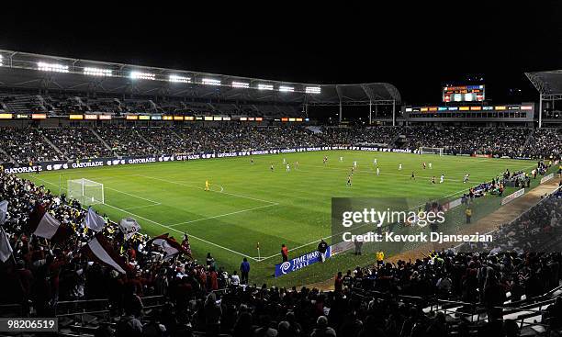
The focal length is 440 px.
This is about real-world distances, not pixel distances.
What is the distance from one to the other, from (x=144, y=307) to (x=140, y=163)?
57019mm

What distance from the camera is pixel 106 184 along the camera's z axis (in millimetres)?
43812

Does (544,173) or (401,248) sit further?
(544,173)

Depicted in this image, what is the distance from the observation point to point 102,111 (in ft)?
244

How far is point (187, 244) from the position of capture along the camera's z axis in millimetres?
20438

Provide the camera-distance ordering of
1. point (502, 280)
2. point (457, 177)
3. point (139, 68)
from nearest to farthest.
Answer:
1. point (502, 280)
2. point (457, 177)
3. point (139, 68)

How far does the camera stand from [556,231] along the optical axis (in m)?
17.7

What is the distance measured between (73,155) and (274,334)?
62.7 meters

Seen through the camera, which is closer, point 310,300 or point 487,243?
point 310,300

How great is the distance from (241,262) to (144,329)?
15.0m

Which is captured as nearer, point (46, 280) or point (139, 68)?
point (46, 280)

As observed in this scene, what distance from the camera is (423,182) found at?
4572cm

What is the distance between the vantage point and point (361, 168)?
58844 mm

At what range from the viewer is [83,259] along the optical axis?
14.3 meters

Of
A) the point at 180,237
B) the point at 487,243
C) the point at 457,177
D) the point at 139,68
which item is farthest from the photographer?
the point at 139,68

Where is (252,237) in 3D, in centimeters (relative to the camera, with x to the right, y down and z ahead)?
(-165, 392, 2488)

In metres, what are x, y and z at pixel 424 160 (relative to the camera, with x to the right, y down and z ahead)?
(23.64, -1.36, 71.94)

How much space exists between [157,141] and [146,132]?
4.37 meters

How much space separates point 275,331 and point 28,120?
7379cm

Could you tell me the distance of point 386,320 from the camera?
6.84 m

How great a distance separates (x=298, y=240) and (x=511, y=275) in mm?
13481

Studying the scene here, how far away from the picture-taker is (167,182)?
148 ft

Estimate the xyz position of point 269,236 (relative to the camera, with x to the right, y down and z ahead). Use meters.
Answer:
(-0.66, 3.89, 25.05)
